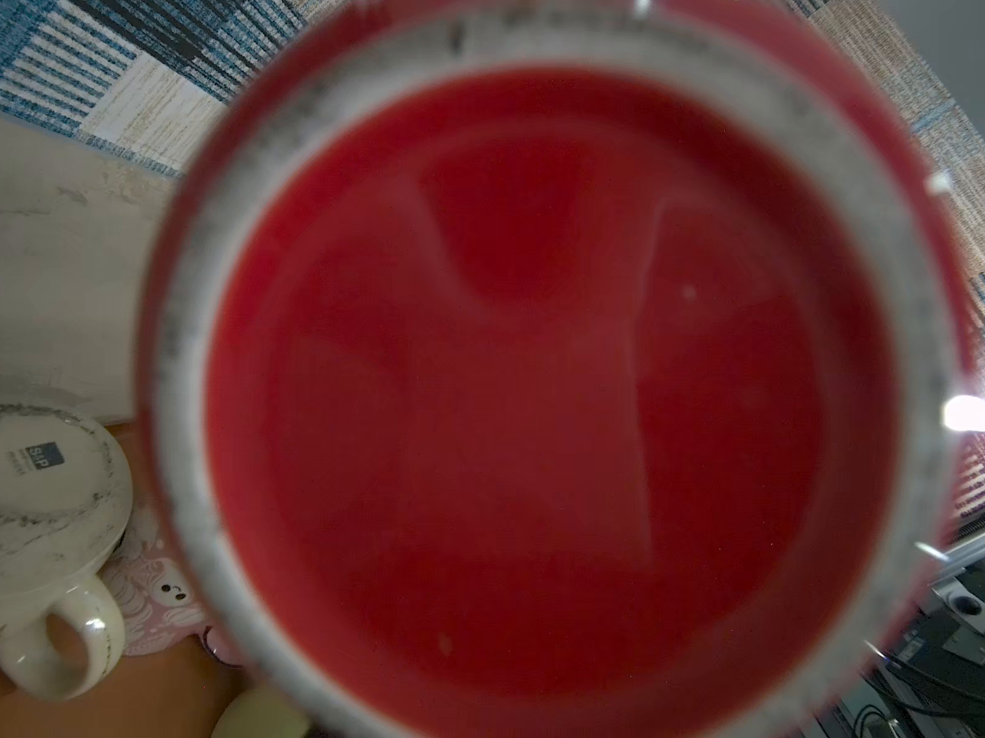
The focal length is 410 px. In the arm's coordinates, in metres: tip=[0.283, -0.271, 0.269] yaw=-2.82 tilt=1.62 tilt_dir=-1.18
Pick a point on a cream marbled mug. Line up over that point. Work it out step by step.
Cream marbled mug: pixel (21, 499)
Where the gripper would land: below the image
Gap right in the image ~ -0.094 m
Gap up in the image ~ 0.070 m
Image right, in the arm's axes = (cos(yaw), sin(yaw)) = (cos(-2.82), sin(-2.82)) = (-0.949, -0.316)
Image up, in the arm's axes = (-sin(yaw), cos(yaw)) = (0.316, -0.949)
Move = gap right * image right + gap up * image up = -0.094 * (-0.949, -0.316) + 0.070 * (0.316, -0.949) = (0.111, -0.037) m
New position = tip + move = (0.283, -0.271) + (0.111, -0.037) = (0.394, -0.308) m
Distance to move = sqrt(0.111**2 + (-0.037)**2) = 0.117 m
Lined up to begin with (within 0.02 m)? 0.117 >= 0.02, so no
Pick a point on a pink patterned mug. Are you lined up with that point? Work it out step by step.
Pink patterned mug: pixel (148, 607)
Where the gripper would land: below the image
Gap right in the image ~ -0.021 m
Gap up in the image ~ 0.093 m
Image right, in the arm's axes = (cos(yaw), sin(yaw)) = (cos(-2.82), sin(-2.82)) = (-0.949, -0.316)
Image up, in the arm's axes = (-sin(yaw), cos(yaw)) = (0.316, -0.949)
Move = gap right * image right + gap up * image up = -0.021 * (-0.949, -0.316) + 0.093 * (0.316, -0.949) = (0.049, -0.082) m
New position = tip + move = (0.283, -0.271) + (0.049, -0.082) = (0.332, -0.353) m
Distance to move = sqrt(0.049**2 + (-0.082)**2) = 0.096 m
Lined up (within 0.02 m)? 0.096 >= 0.02, so no
